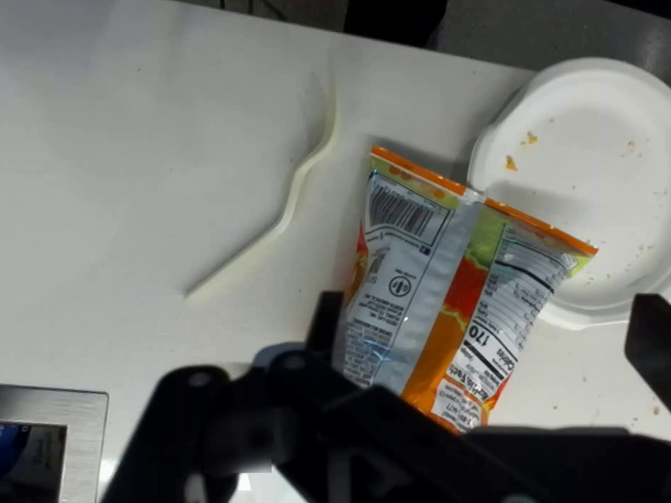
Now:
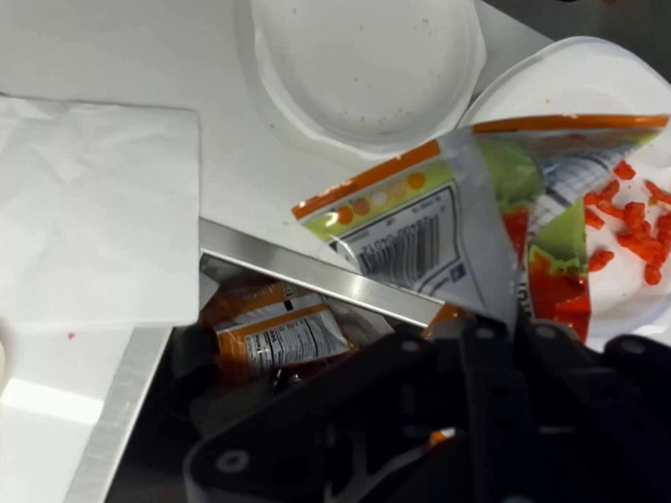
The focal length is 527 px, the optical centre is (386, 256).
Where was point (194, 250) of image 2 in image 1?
hidden
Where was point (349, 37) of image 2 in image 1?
[578, 196]
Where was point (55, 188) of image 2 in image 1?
hidden
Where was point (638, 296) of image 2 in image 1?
out of view
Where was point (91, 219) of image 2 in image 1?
hidden
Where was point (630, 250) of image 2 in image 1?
out of view
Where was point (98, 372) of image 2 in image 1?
out of view
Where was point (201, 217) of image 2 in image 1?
hidden
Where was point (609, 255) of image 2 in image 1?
out of view
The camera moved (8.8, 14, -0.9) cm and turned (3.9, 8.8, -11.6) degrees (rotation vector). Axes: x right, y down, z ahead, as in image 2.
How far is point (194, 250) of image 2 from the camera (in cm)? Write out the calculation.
In image 1: hidden, so can't triangulate
Depth ≈ 29.5 cm
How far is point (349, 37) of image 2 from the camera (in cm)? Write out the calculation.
In image 1: (578, 196)
Lens distortion: small
With the camera's turn undone = (578, 196) rotated by (-3.9, -8.8, 11.6) degrees = (495, 264)
Parallax in y = 264 - 37 = 227 px
Pixels from centre = 264 - 256 = 8 px
Depth = (focal length * move down - pixels from centre * move ahead) / parallax = (527 * 14 - 8 * (-0.9)) / 227 = (7378 - (-7.2)) / 227 = 7385.2 / 227 = 32.5 cm
